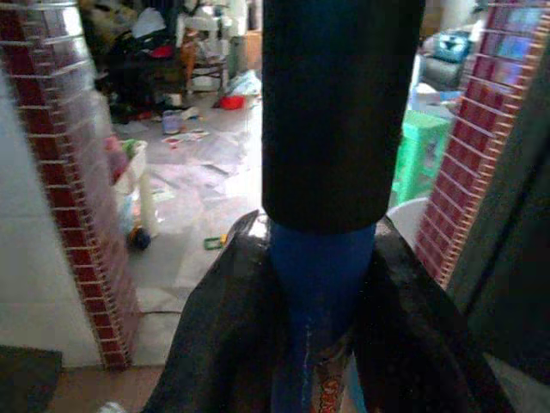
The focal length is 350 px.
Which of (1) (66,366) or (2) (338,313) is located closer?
(2) (338,313)

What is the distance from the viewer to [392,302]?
0.06 m

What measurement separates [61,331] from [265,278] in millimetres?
965

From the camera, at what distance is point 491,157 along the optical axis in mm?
731

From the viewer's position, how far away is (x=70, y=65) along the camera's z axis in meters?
0.60

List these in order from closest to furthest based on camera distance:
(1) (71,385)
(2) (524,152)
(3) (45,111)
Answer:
(3) (45,111)
(2) (524,152)
(1) (71,385)

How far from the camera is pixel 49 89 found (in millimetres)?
533

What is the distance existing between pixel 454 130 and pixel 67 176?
0.86 meters

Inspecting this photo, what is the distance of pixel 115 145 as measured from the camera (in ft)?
3.21

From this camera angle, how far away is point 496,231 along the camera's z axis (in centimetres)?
80.2

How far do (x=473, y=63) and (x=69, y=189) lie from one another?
2.911 feet

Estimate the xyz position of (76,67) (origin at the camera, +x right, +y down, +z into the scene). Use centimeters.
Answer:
(-35.5, -24.0, 62.4)

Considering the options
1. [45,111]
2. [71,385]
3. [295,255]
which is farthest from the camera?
[71,385]

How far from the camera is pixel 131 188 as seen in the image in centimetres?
104.2

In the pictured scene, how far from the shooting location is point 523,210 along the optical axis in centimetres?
76.5

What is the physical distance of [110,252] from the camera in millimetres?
789

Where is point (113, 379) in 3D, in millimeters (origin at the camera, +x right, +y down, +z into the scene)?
(-413, 457, 898)

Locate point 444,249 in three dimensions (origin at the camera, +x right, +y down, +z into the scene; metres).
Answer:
(0.443, 0.125, 0.902)

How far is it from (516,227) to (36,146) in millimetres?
980

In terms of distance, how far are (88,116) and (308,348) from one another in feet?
2.41

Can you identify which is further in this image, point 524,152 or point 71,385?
point 71,385

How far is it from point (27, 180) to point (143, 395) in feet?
1.92

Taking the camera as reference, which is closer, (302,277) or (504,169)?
(302,277)
